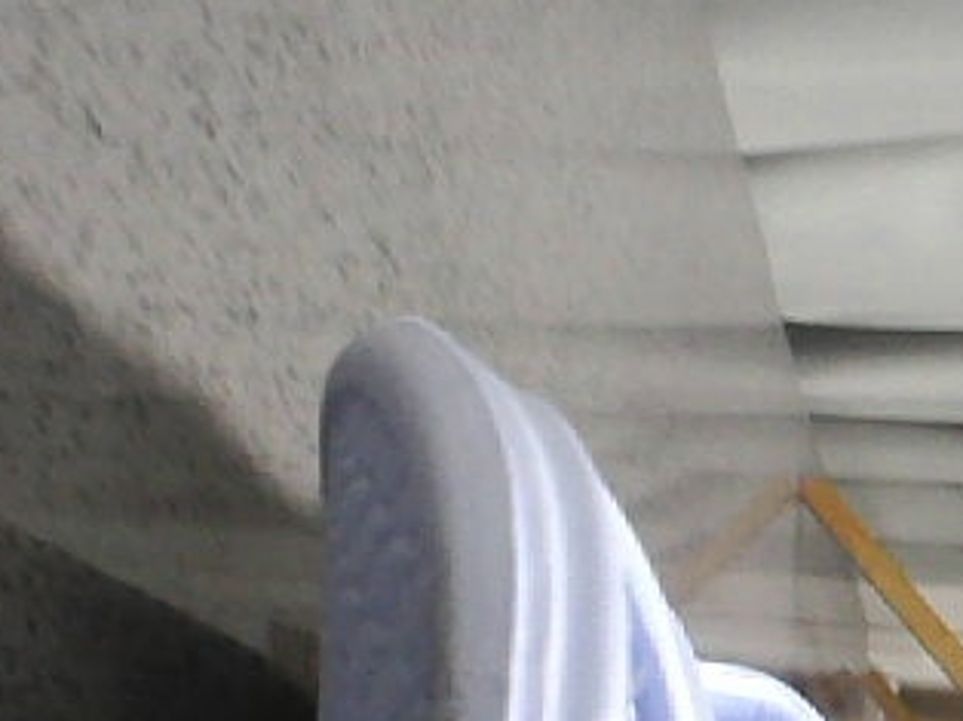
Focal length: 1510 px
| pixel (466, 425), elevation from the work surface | 9.4 centimetres. |
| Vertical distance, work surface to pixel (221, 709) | 0.0 centimetres. |
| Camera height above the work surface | 13.6 centimetres. |
